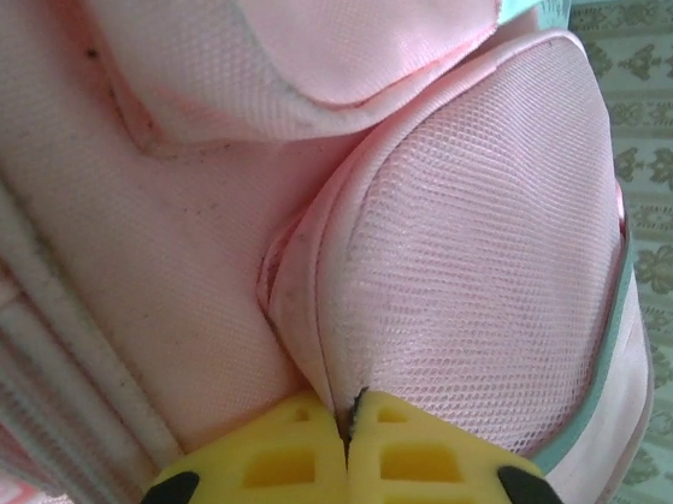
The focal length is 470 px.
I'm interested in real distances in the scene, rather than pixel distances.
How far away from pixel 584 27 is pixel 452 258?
74.3cm

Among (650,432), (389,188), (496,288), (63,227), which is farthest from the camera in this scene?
(650,432)

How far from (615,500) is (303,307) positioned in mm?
802

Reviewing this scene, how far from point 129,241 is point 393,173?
2.05 inches

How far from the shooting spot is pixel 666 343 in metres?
0.633

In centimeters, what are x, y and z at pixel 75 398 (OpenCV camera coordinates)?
(-3.8, 2.1, 6.8)

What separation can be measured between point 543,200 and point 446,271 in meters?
0.058

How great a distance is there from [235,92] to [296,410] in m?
0.054

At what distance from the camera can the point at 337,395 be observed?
85mm

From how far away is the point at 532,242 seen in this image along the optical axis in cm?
13.8

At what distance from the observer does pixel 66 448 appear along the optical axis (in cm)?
7.1

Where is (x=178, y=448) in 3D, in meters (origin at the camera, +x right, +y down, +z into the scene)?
(-0.026, 0.032, 0.076)

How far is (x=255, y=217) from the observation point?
0.083 metres

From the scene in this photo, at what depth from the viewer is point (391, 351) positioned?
0.300ft

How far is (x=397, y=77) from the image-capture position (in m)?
0.081

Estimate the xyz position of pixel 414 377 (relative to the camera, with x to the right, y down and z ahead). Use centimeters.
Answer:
(1.6, 2.6, 9.6)

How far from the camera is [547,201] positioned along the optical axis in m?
0.146

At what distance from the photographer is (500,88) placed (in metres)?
0.132

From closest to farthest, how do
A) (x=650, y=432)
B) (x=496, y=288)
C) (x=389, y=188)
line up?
(x=389, y=188) < (x=496, y=288) < (x=650, y=432)

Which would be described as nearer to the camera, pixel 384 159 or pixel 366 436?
pixel 366 436

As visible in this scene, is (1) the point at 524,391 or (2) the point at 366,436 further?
(1) the point at 524,391

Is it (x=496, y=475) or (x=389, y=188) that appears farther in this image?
(x=389, y=188)

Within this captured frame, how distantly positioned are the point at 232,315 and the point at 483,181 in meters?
0.075
